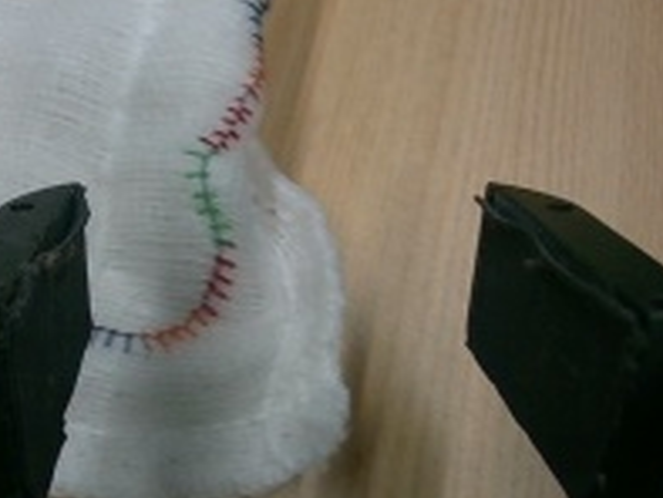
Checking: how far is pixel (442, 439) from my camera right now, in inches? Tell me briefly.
From the viewpoint of this photo, pixel (442, 439) is 4.8 inches away.
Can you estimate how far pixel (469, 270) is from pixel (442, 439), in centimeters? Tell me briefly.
The straight-line distance between pixel (442, 439) and pixel (469, 270) is 3.1 centimeters.
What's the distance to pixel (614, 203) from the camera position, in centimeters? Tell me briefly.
From where the picture was taken, pixel (614, 203) is about 14.5 centimeters away.
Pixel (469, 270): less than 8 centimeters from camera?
no
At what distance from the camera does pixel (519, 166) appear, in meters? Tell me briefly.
Pixel (519, 166) sits 0.145 meters from the camera.
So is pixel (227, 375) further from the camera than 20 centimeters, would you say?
no
